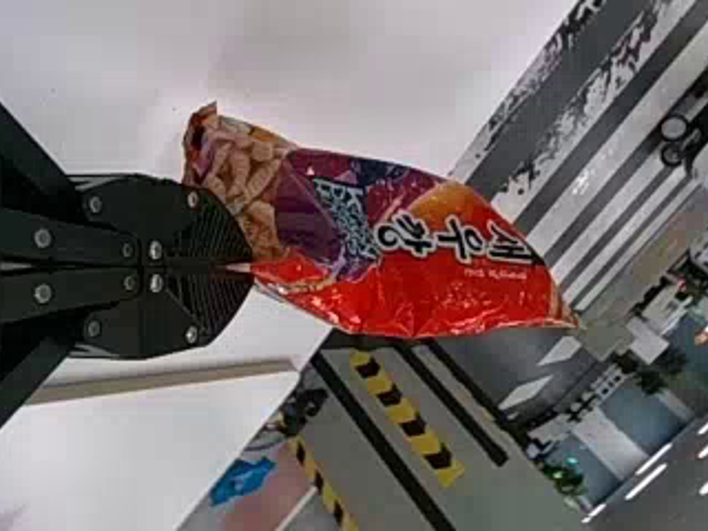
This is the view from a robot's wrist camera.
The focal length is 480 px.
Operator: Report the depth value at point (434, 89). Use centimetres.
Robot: roughly 45 cm
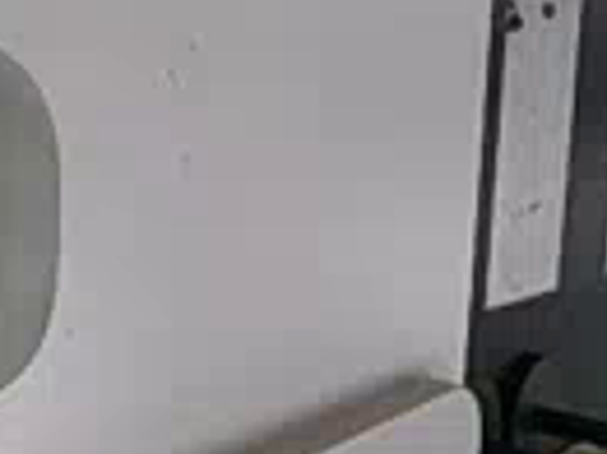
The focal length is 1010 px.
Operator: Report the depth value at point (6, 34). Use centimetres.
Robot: roughly 26 cm
